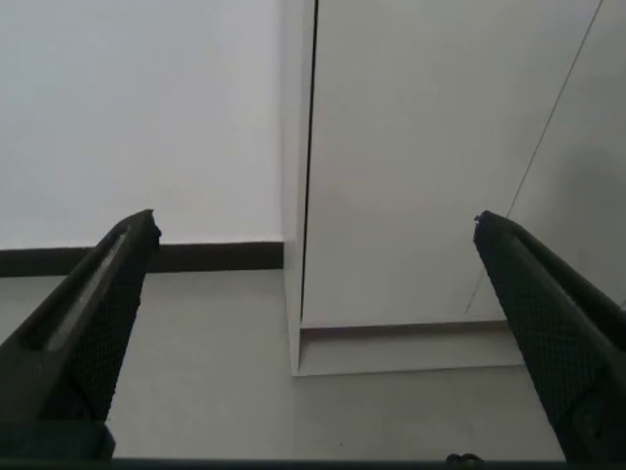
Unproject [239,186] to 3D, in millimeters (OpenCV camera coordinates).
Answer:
(-127, -83, 715)

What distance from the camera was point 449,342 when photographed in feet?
2.350

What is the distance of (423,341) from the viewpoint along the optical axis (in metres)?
0.709

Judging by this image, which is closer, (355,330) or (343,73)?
(343,73)

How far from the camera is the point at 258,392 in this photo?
0.645 metres

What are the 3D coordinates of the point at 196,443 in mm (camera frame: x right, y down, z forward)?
(-165, 293, 583)

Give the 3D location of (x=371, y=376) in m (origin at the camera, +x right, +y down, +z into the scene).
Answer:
(0.090, 0.225, 0.680)

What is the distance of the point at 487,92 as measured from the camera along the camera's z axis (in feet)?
1.312

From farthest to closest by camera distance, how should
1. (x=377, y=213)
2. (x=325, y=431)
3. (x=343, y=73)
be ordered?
(x=325, y=431) > (x=377, y=213) > (x=343, y=73)

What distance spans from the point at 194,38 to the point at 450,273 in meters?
0.459

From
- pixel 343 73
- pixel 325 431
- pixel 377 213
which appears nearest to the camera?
pixel 343 73

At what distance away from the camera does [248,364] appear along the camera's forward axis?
0.675 m

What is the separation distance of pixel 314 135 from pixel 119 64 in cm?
35.5

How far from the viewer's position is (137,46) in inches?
22.27

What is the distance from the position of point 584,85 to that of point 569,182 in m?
0.108

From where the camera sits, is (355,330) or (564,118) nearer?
(564,118)

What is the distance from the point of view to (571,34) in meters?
0.379

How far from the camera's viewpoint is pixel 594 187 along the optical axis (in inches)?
19.08

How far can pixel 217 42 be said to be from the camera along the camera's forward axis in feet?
1.892

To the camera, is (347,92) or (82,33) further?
(82,33)

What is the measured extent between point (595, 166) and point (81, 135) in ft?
2.212

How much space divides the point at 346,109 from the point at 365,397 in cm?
45.2

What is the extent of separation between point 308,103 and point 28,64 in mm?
446
